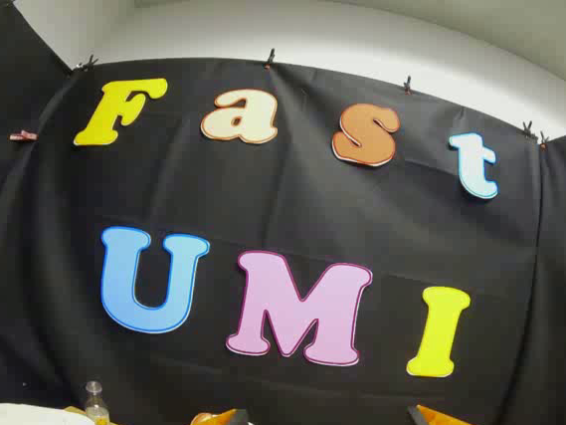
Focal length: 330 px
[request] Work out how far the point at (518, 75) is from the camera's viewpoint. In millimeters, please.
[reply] Around 1248 millimeters
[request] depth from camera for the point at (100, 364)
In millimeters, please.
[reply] Around 732 millimeters
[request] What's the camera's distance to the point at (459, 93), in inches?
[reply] Around 44.9 inches
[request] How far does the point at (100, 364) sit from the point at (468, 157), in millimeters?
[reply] Around 1400 millimeters
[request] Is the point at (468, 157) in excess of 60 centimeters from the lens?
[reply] Yes
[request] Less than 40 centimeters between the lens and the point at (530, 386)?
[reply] No
